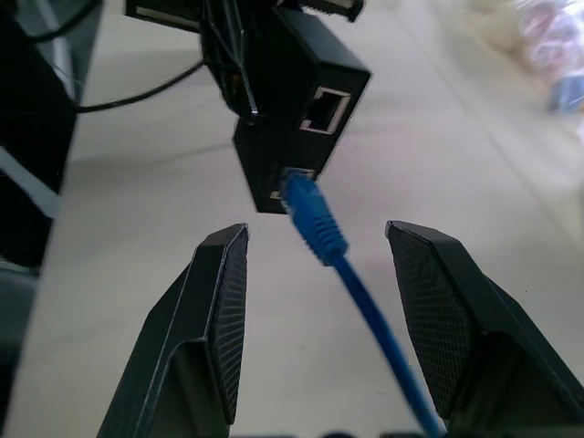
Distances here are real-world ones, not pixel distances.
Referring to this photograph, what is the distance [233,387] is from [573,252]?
30.8cm

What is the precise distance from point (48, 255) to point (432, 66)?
43.6 centimetres

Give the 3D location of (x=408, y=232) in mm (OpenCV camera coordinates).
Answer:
(30, 3, 88)

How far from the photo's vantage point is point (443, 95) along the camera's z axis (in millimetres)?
395

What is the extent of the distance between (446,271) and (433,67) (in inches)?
16.96

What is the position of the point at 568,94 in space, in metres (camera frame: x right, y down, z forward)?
(0.292, -0.129, 0.369)

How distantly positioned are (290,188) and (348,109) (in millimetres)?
31

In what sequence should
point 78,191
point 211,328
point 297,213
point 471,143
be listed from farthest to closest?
point 471,143 → point 78,191 → point 297,213 → point 211,328

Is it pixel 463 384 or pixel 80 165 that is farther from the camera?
pixel 80 165

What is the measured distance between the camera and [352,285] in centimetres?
9.4

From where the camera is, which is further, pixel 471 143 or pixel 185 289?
pixel 471 143

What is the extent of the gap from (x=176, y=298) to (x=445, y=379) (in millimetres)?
53

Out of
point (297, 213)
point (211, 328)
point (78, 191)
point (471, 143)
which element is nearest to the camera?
point (211, 328)

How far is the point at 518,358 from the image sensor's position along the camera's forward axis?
0.058 m

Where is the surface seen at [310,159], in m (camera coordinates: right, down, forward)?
(0.008, -0.020, 0.122)

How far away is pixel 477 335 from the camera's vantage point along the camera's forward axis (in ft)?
0.197

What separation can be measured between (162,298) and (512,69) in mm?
502

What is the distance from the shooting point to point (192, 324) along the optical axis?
0.203ft

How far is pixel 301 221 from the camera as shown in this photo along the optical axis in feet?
0.362

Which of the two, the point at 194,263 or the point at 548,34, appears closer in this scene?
the point at 194,263

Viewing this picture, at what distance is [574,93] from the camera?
36.6cm

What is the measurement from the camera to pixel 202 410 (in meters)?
0.064

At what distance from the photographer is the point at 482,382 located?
0.204 ft
